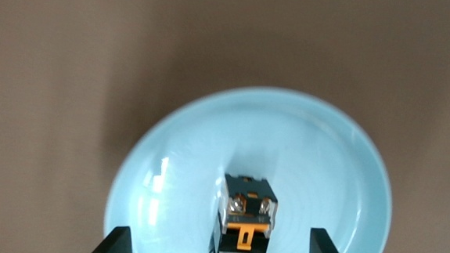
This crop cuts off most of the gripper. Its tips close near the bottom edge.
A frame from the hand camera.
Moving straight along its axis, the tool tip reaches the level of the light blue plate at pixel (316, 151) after 35 millimeters.
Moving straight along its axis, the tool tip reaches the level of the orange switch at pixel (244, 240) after 7 millimeters.
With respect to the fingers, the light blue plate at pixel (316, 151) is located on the right.
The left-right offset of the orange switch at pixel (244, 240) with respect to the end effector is 13 millimeters to the right.
